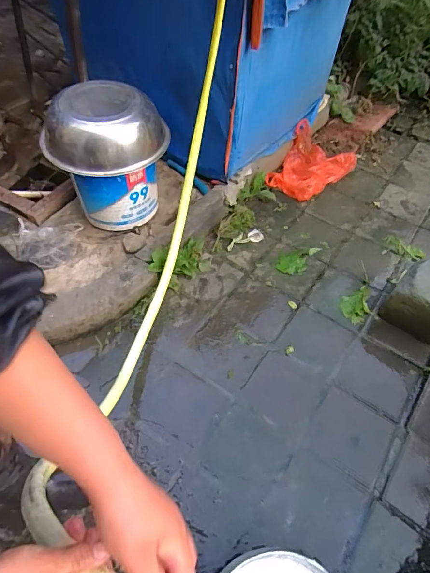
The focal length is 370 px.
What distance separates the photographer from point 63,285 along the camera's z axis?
42.07 inches

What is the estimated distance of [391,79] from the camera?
169.4cm

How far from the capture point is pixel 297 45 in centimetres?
125.4

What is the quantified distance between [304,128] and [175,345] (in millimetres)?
1049

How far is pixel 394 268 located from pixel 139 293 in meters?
0.824

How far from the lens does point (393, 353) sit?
103.0 centimetres

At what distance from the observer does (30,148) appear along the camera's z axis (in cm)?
137.7

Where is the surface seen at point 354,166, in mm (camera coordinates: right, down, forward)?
(557, -479, 1466)

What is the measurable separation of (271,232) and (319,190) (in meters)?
0.307

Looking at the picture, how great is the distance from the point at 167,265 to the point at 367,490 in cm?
74.2

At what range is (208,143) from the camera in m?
1.184

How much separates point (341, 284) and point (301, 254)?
16.2 cm

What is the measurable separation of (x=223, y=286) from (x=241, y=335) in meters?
0.179

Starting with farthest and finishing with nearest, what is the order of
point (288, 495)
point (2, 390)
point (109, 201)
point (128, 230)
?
point (128, 230), point (109, 201), point (288, 495), point (2, 390)

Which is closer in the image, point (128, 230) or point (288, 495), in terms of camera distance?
point (288, 495)

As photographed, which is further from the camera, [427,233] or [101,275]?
[427,233]

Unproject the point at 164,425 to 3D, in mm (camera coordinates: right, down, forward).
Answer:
(-123, 339, 896)

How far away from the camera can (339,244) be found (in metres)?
1.257

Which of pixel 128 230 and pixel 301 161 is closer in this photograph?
pixel 128 230

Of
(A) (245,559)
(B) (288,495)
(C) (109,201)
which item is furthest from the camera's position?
(C) (109,201)

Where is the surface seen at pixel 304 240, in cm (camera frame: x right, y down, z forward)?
(30.6, -15.8, 125.4)

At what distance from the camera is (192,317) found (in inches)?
41.91

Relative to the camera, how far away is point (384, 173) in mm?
1508
